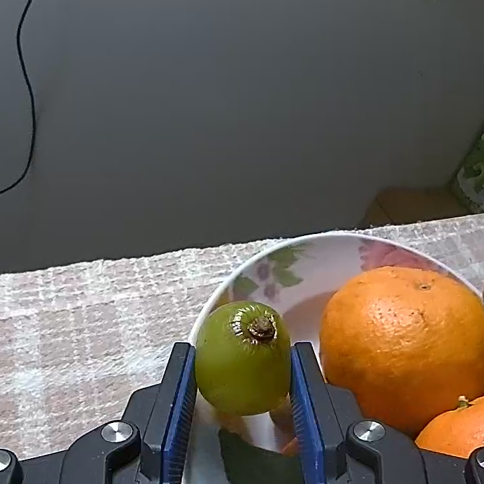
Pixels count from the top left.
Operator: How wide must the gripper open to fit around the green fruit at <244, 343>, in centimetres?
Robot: 2.7 cm
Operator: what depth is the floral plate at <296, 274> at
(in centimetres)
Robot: 18.0 cm
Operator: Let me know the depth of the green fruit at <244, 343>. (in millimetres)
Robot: 108 mm
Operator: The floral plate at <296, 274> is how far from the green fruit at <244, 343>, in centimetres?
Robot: 7.7 cm
